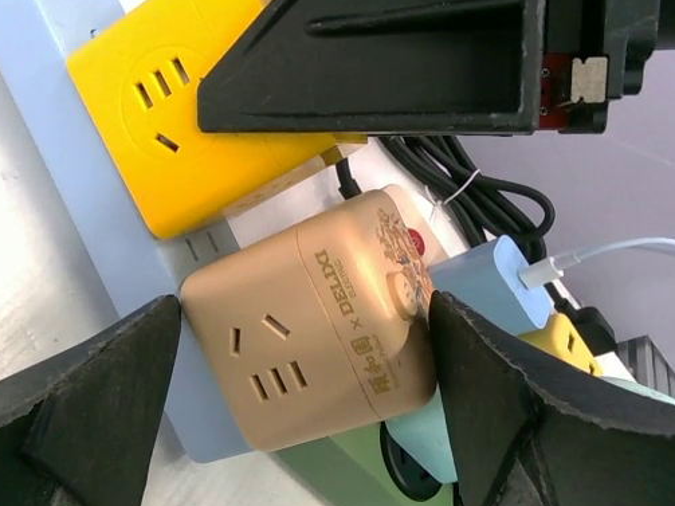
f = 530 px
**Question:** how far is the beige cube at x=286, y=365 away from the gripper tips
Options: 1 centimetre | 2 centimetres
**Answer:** 2 centimetres

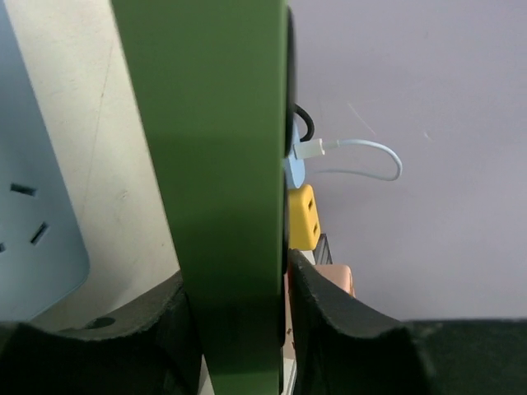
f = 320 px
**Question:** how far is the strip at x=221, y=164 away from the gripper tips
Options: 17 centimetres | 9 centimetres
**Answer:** 9 centimetres

